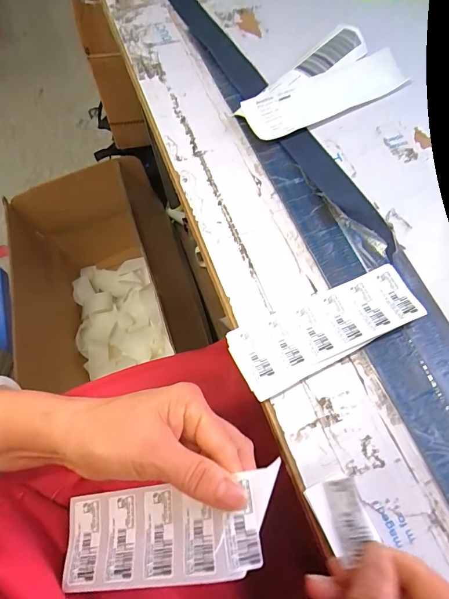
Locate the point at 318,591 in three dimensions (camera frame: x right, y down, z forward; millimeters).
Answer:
(52, 162, 209)

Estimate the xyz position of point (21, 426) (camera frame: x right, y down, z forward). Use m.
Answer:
(-0.127, 0.079, 0.235)

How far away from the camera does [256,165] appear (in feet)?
1.34

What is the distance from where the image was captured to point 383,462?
275 millimetres

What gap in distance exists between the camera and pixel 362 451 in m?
0.28

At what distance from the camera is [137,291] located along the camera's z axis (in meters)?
1.15

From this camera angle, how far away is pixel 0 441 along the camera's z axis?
0.788ft

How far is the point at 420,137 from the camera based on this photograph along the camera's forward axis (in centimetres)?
40.8

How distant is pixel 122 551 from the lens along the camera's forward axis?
227mm

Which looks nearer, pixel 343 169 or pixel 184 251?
pixel 343 169

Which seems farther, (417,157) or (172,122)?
(172,122)

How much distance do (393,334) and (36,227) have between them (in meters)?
0.95

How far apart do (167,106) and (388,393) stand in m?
0.40

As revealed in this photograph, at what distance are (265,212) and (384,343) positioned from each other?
0.17m

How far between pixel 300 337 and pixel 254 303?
0.05 meters

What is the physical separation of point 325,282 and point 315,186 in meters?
0.11

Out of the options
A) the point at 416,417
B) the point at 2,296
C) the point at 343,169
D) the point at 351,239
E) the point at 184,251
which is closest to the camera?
the point at 416,417

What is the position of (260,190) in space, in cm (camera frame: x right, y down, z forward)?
(3.8, -11.3, 39.2)

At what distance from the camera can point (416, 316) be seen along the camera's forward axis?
304 mm

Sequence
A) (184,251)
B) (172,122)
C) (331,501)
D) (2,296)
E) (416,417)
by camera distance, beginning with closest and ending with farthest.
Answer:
1. (331,501)
2. (416,417)
3. (172,122)
4. (184,251)
5. (2,296)

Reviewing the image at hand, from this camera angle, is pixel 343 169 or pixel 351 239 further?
pixel 343 169

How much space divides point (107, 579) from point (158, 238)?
0.82 metres

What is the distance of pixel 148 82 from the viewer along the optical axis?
48.7 centimetres
